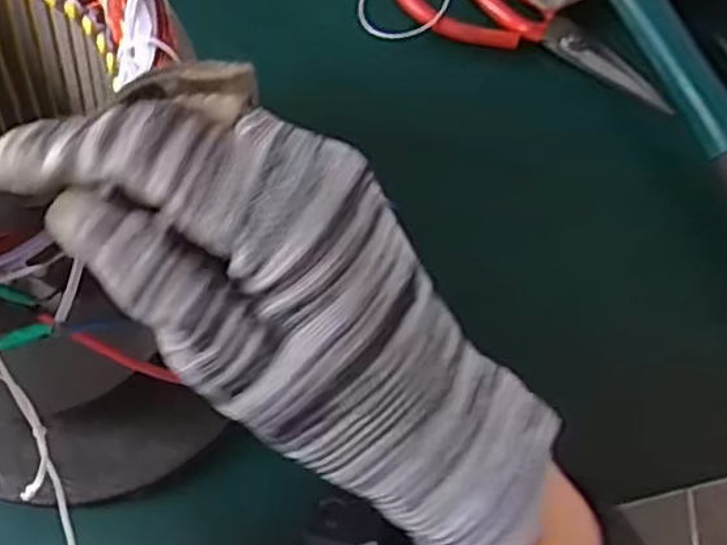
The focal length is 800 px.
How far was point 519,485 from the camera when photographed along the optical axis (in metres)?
0.206

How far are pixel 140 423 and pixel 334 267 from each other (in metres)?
0.198

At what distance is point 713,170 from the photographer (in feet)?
1.443

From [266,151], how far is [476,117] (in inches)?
11.69

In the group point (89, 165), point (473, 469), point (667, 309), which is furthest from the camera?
point (667, 309)

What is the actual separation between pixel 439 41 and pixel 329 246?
0.307 m

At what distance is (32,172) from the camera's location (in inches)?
7.08

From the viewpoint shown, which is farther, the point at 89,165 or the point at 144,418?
the point at 144,418

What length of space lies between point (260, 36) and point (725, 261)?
0.252 m

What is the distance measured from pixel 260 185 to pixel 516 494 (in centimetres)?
9.6

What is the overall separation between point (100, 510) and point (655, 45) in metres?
0.346

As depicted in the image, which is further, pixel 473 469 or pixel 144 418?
pixel 144 418

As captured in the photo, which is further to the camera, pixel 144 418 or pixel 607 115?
pixel 607 115

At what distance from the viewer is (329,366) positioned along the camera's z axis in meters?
0.187

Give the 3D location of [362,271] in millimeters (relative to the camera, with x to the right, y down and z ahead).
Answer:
(-2, 0, 189)

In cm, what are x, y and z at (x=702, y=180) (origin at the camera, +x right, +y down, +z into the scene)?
(15.2, -4.2, 44.1)

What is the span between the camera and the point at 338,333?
0.186 meters

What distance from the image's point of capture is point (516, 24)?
471 millimetres

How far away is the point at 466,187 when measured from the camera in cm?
47.2

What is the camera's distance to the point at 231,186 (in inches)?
7.02

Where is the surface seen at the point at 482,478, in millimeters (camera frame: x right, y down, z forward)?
(27, 50, 205)

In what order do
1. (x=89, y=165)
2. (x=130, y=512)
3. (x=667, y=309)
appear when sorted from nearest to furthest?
1. (x=89, y=165)
2. (x=130, y=512)
3. (x=667, y=309)

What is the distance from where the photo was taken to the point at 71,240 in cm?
18.2
